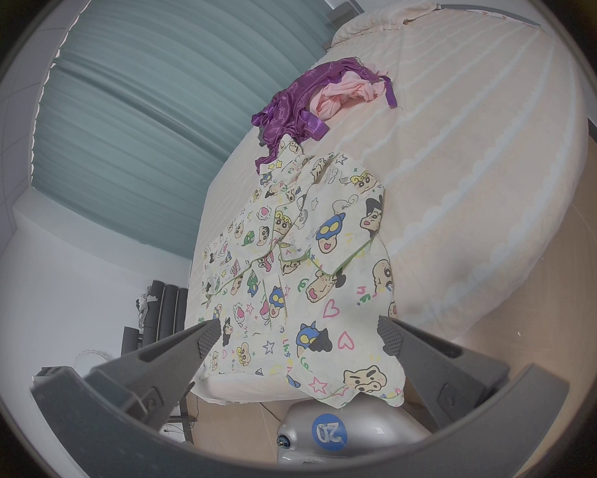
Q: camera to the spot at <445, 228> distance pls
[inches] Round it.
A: 5
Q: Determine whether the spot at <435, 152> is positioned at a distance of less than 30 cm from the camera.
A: yep
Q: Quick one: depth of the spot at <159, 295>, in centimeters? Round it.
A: 158
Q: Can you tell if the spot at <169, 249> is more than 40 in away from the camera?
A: yep
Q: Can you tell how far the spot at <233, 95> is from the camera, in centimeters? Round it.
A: 108
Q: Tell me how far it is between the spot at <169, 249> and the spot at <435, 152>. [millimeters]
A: 2694
